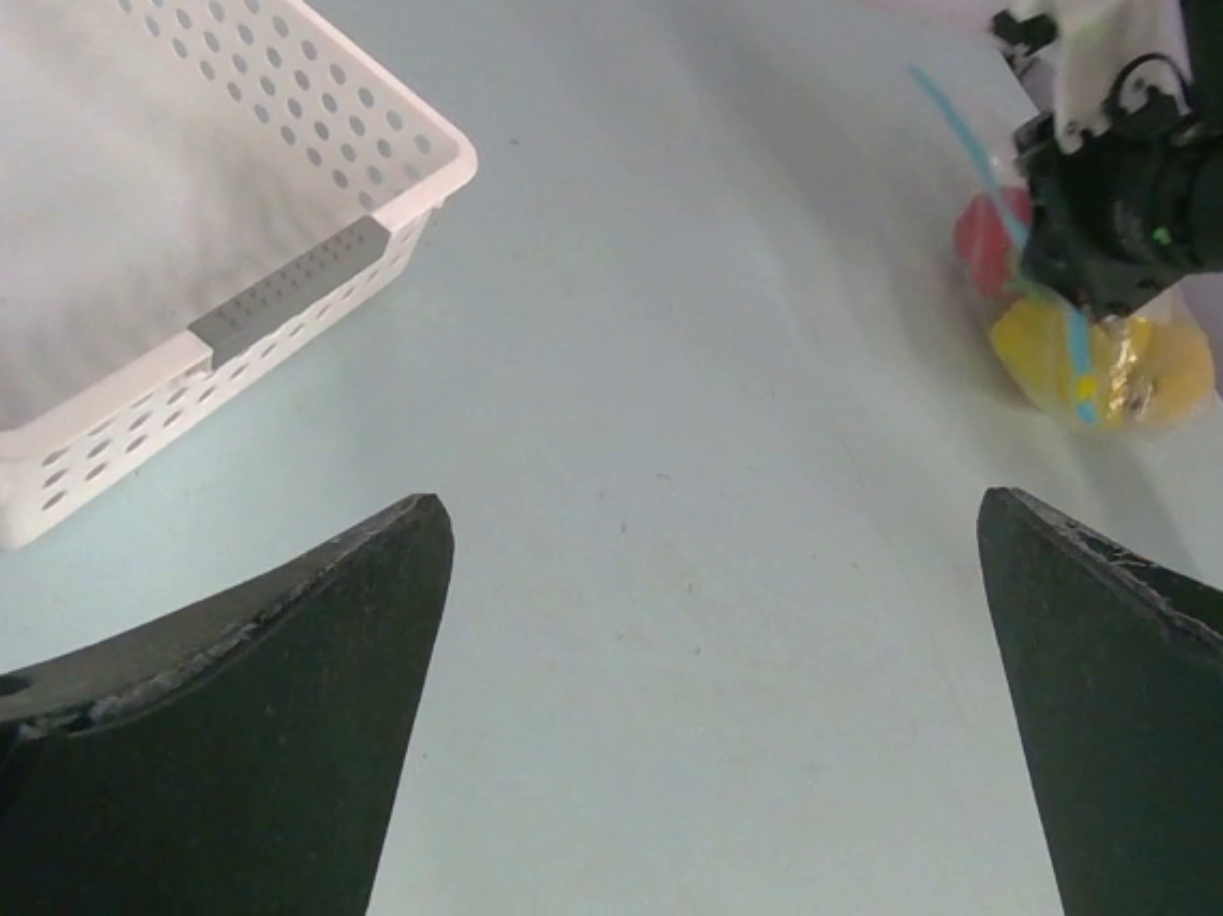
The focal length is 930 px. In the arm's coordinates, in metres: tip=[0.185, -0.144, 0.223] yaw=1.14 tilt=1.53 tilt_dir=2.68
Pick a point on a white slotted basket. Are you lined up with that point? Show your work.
White slotted basket: at (129, 174)
Where the gripper would land if lowered vertically: (401, 818)
Offset right in the picture ≈ -0.160 m
Offset up in the picture ≈ 0.231 m
Picture right, in the arm's axes = (cos(yaw), sin(yaw)) = (cos(1.14), sin(1.14)) = (0.418, 0.909)
Picture up, in the arm's axes = (-sin(yaw), cos(yaw)) = (-0.909, 0.418)
Move = offset right * picture right + offset up * picture up = -0.160 * (0.418, 0.909) + 0.231 * (-0.909, 0.418) = (-0.277, -0.049) m
Goal = tip + move = (0.185, -0.144) + (-0.277, -0.049) = (-0.092, -0.193) m
Length of the move = sqrt((-0.277)^2 + (-0.049)^2) = 0.281 m
Lined up (within 0.02 m)? 0.281 >= 0.02, so no
